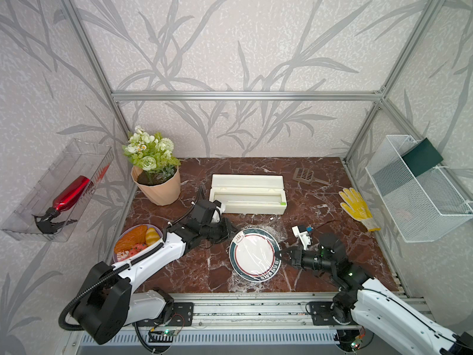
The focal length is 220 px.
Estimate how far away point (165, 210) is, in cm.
102.5
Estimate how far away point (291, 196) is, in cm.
107.6
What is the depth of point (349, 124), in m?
1.112
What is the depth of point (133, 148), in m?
0.847
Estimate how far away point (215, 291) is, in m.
0.799
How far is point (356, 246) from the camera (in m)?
0.915
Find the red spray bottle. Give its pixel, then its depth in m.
(76, 189), 0.655 m
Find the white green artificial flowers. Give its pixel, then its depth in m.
(150, 154), 0.856 m
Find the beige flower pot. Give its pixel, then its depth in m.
(167, 193), 0.917 m
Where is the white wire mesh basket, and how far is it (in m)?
(430, 209), 0.613 m
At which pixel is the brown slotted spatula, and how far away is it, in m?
(306, 176), 1.122 m
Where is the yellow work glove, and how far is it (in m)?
(356, 207), 1.024 m
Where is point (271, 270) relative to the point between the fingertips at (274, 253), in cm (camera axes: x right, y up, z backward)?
-1.6, -4.5, 3.1
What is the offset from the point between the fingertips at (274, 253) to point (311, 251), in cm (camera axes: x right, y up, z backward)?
10.7, 2.7, 6.2
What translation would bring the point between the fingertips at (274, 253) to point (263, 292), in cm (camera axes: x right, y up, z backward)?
-3.4, -15.7, -4.1
